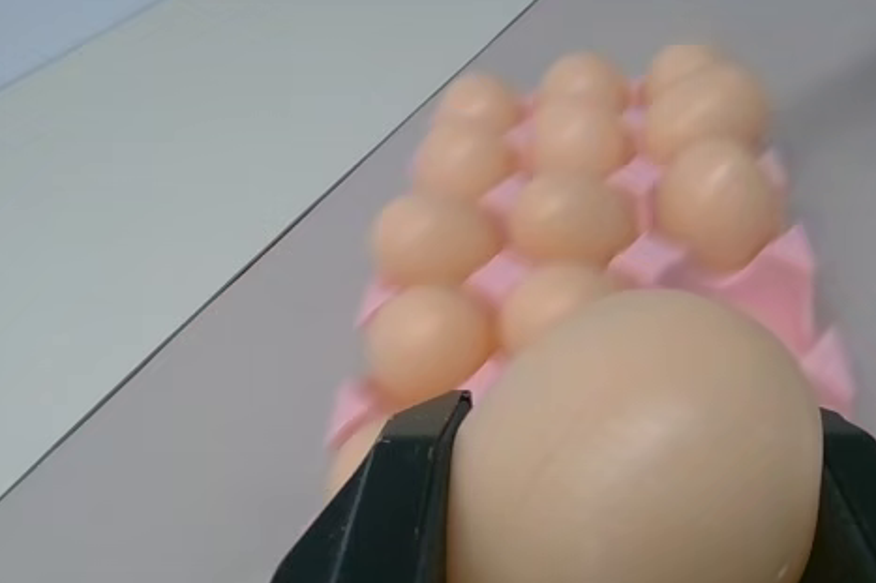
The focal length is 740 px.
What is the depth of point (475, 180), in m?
0.27
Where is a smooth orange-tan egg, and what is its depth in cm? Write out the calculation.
Location: (717, 201)
Edge pixels: (680, 243), (758, 165)
Apparent size = sqrt((758 - 680)^2 + (243 - 165)^2) = 110 px
Physical size: about 3.4 cm
Distance from the camera = focal length * physical size / apparent size = 740 * 3.4 / 110 = 22.9 cm
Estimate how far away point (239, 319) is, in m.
0.29
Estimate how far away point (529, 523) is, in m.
0.07
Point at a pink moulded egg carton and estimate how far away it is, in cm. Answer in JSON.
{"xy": [771, 289], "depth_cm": 21.1}
